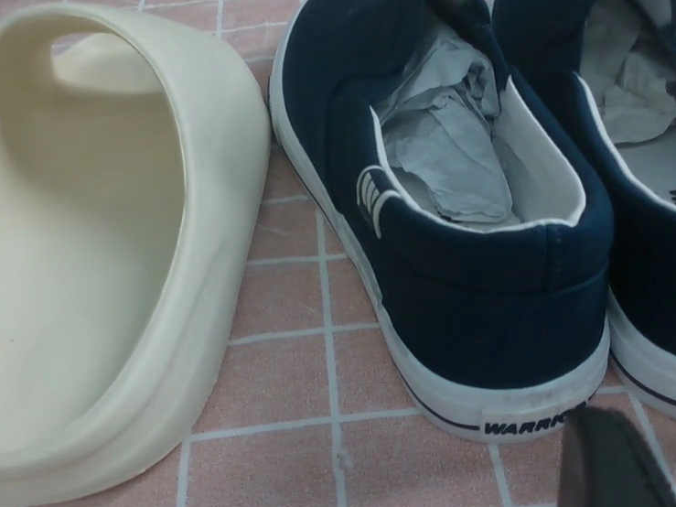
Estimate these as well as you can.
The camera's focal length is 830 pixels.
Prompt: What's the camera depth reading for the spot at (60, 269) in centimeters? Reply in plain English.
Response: Looking through the camera, the spot at (60, 269) is about 32.5 cm away.

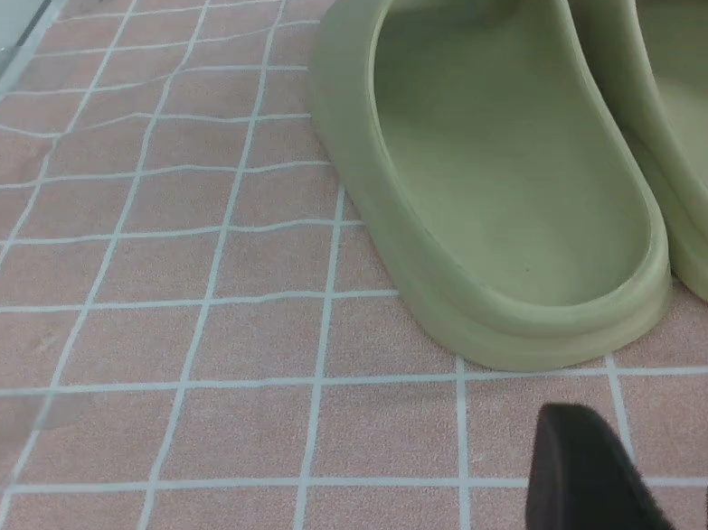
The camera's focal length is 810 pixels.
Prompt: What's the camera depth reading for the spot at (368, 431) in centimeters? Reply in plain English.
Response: Looking through the camera, the spot at (368, 431) is about 26.0 cm away.

